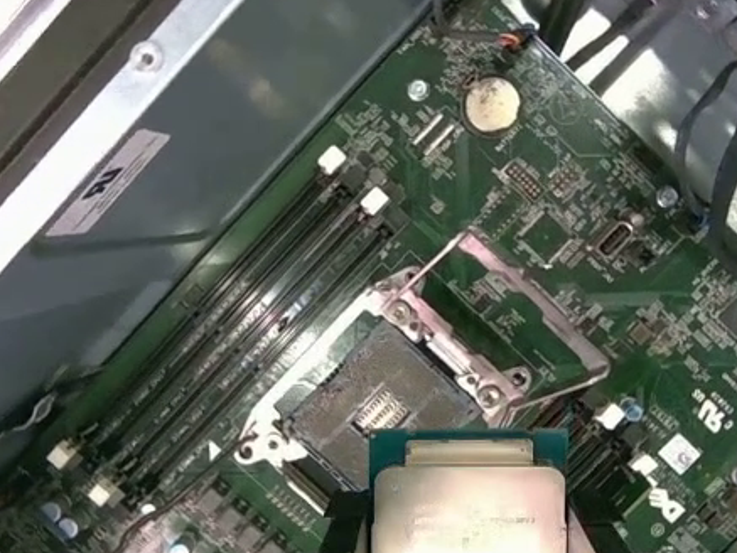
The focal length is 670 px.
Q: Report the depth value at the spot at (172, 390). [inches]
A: 10.6 inches
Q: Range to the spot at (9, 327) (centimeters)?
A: 17.1 centimeters
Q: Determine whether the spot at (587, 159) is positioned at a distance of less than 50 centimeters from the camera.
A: yes
